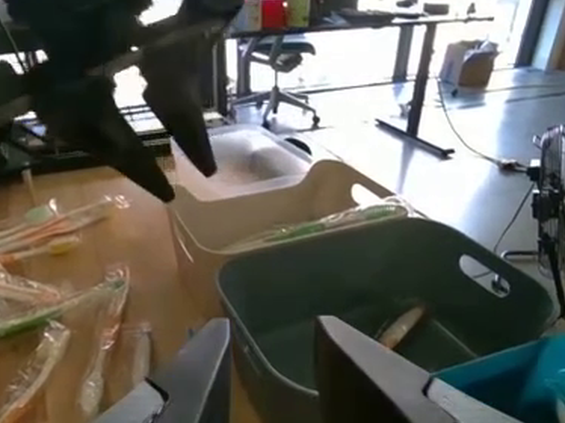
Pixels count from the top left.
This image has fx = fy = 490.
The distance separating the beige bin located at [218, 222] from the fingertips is 15.6 inches.
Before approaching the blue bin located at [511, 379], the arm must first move 6.5 inches to the right and 5.1 inches down.
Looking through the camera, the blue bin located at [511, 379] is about 12.2 inches away.
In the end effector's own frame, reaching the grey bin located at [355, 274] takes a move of 3.6 inches to the right, 4.2 inches down and 11.1 inches forward.
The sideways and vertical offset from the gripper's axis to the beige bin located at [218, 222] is 1.1 inches to the left and 3.7 inches down.
